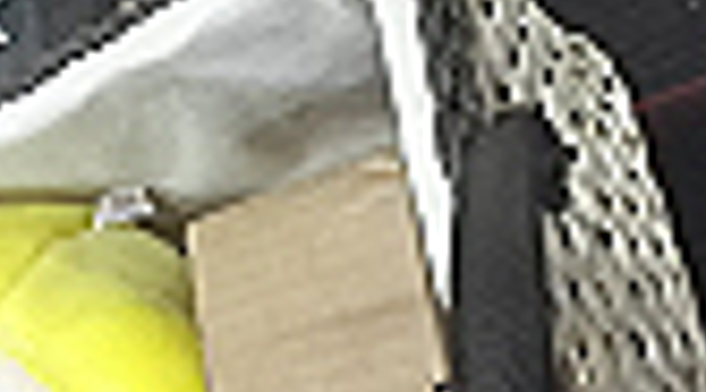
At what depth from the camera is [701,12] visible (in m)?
0.87

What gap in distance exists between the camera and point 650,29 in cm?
90.8

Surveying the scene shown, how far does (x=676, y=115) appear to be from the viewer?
875mm

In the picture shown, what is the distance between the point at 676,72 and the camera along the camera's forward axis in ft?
2.89
